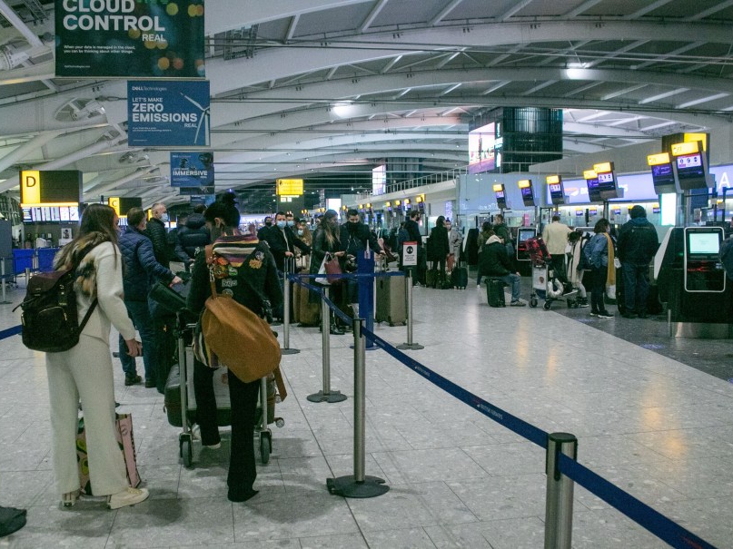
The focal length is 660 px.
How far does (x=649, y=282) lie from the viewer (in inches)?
458

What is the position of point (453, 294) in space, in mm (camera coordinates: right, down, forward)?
(1959, 450, 14862)

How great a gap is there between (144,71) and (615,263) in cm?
855

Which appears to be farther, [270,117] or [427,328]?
[270,117]

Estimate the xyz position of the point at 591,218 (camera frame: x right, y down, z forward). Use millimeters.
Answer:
(9099, -2279, 26927)

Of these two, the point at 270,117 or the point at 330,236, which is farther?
the point at 270,117

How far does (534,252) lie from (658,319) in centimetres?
278

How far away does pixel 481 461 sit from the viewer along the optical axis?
4321 mm

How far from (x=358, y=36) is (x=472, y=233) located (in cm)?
732

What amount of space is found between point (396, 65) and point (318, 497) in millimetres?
23787

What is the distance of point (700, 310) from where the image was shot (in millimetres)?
8996

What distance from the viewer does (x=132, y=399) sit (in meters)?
5.85

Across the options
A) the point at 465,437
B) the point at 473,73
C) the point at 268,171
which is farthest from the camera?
the point at 268,171

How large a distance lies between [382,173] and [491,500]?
54.4 metres

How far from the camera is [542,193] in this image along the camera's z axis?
96.6 ft

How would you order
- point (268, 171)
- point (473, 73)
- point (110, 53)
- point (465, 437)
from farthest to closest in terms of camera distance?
point (268, 171) → point (473, 73) → point (110, 53) → point (465, 437)

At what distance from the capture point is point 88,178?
41.5m

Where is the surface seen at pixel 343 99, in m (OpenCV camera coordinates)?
(-0.94, -7.22, 26.97)

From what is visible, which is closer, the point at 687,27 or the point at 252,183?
the point at 687,27

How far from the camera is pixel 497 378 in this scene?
21.9ft

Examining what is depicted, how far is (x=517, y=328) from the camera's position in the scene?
390 inches

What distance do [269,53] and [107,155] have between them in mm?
18678

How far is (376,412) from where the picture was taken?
546 cm
